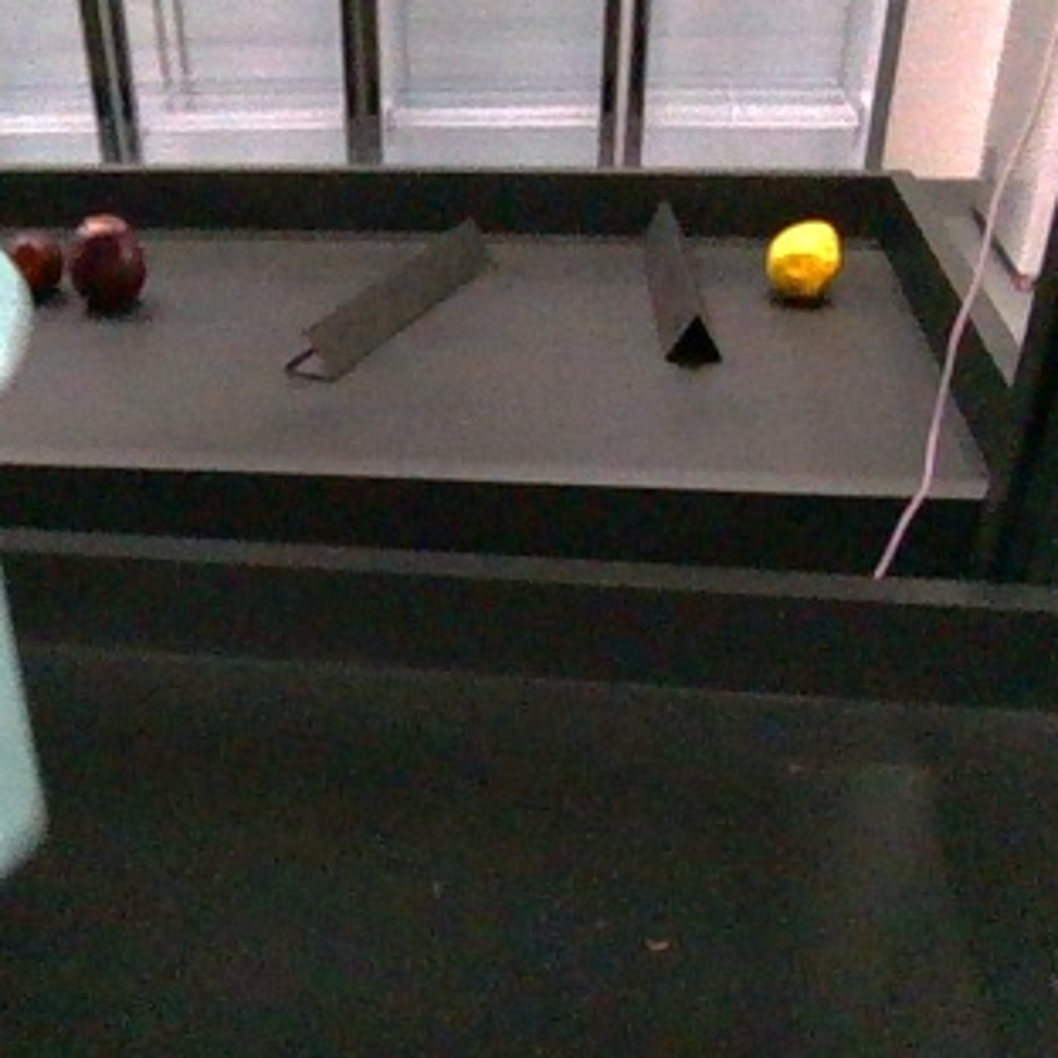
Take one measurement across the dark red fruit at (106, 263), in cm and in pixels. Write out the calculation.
Real size ~ 9.2 cm
Opposite edges: (106, 215), (106, 310)
Size in the image = 310 - 215 = 95 px
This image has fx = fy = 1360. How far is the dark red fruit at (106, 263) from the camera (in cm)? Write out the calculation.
Distance = focal length * real size / size in the image = 1360 * 9.2 / 95 = 131.7 cm
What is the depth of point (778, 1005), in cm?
60.8
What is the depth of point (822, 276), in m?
1.295
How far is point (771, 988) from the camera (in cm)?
61.6
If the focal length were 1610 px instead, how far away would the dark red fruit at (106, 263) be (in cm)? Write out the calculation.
Distance = focal length * real size / size in the image = 1610 * 9.2 / 95 = 155.9 cm
